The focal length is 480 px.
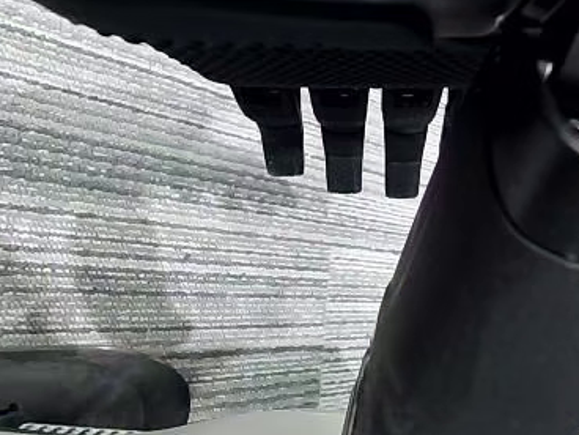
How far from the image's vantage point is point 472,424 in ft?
0.24

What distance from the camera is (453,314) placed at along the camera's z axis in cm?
6.5

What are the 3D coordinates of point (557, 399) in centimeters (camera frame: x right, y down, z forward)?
(3.8, 2.6, 6.4)

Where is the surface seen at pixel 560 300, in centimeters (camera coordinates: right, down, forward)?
(3.4, 1.1, 5.5)

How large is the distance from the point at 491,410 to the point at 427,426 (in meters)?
0.01

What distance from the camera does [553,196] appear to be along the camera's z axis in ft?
0.16

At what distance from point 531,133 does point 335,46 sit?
1.15 inches

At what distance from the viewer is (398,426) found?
0.271 ft

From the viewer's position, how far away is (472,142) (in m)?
0.06

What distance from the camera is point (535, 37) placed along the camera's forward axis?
2.04 inches

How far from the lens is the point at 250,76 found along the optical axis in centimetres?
8.2

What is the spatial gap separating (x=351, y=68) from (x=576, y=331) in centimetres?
5.0

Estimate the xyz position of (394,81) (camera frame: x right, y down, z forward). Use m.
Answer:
(0.017, -0.022, 0.074)

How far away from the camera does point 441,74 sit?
6.9 centimetres

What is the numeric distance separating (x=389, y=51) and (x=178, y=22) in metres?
0.03

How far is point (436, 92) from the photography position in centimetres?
10.8

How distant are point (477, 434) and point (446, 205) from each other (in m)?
0.04
